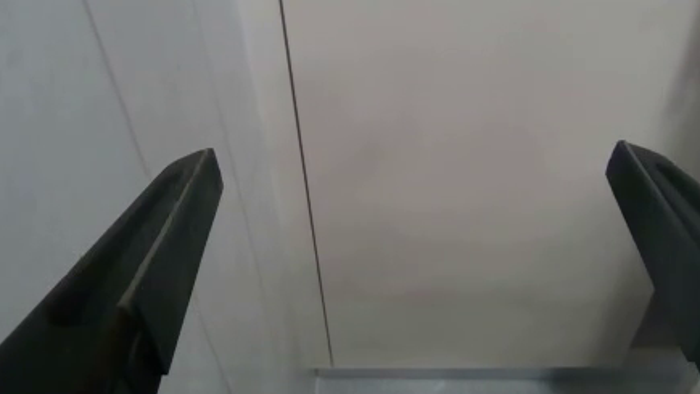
Point (353, 381) — depth? -> 33.9 in
If you measured straight from point (337, 296) to point (684, 71) with a ruler, what would you get? -> 19.7 in
Please tell me the depth of point (472, 277) as seen from the camera. -> 27.6 in
